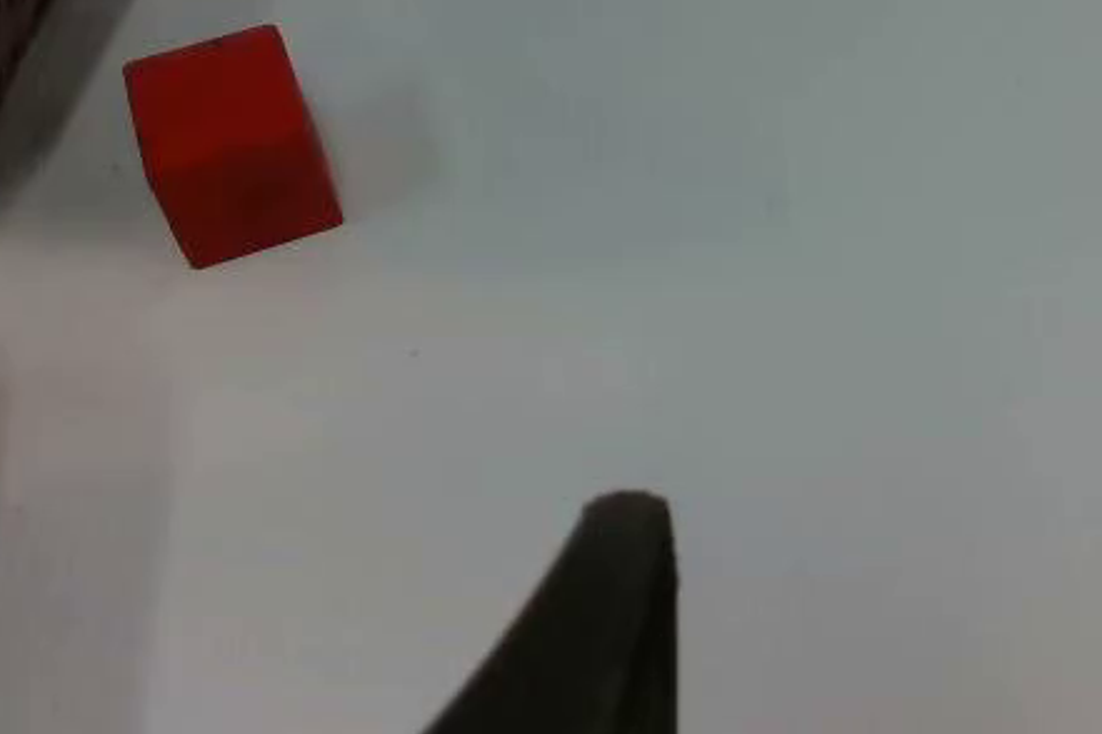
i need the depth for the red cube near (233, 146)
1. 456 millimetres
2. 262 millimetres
1.
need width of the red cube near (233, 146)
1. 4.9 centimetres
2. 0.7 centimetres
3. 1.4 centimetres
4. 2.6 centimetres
1.
